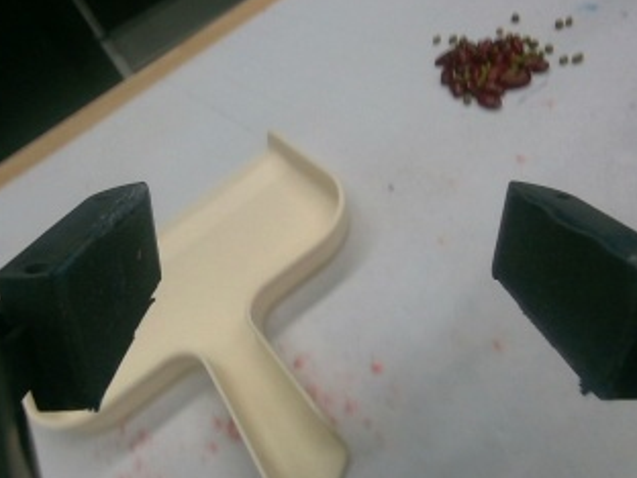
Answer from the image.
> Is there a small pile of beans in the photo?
Yes, there is.
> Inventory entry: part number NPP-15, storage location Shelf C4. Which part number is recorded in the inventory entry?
NPP-15
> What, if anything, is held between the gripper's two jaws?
The gripper does not appear to be holding anything, as its jaws are open.
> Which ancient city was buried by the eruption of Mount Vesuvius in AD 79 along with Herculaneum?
Pompeii
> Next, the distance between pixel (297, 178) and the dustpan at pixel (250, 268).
6.4 centimeters
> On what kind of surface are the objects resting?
They are resting on a flat, whitish surface with scattered reddish marks.
